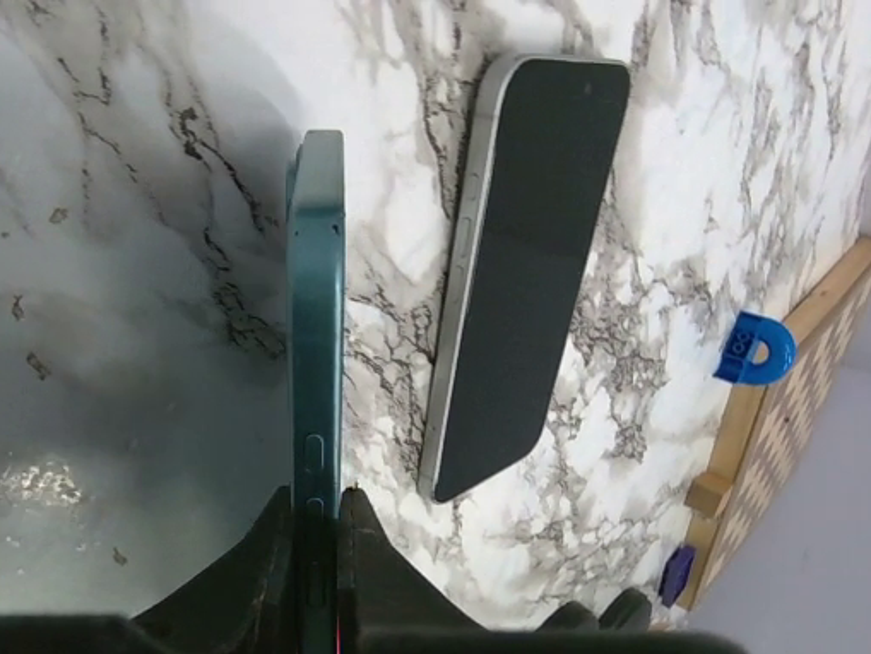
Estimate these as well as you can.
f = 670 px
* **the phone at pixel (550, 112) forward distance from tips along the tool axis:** 4.2 inches
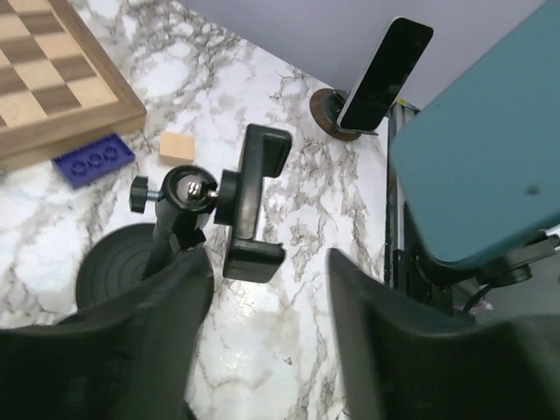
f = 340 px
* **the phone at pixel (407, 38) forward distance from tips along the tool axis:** 12.6 inches
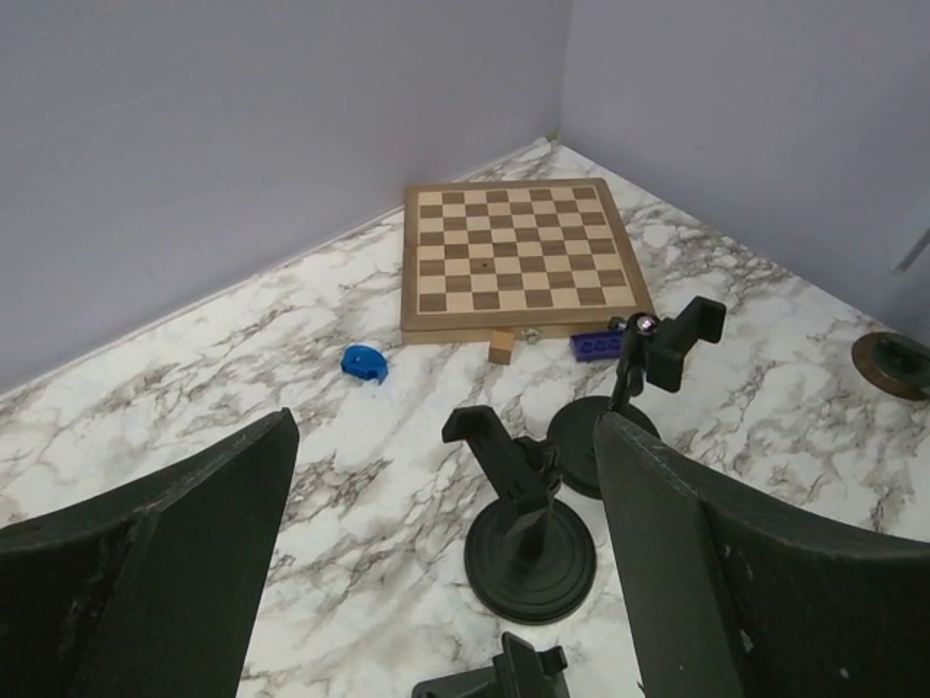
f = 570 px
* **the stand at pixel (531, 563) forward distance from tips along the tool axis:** 3.5 inches
